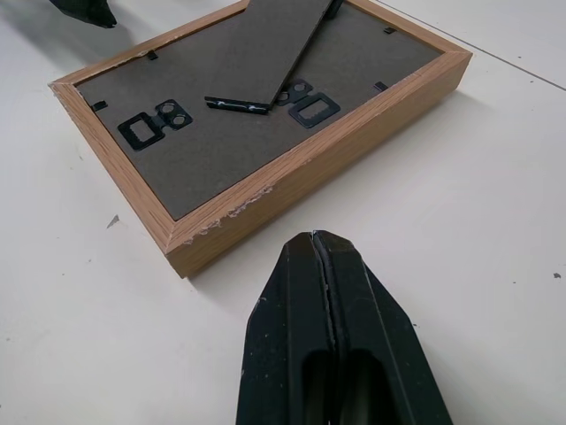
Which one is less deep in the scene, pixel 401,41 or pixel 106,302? pixel 106,302
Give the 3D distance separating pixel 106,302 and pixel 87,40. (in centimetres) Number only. 19.0
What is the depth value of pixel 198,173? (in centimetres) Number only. 13.9
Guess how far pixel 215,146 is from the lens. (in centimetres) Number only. 14.8
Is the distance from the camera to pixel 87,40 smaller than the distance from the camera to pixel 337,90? Nope.
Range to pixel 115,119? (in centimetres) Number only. 16.0
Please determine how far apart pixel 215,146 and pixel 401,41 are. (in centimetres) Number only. 11.7
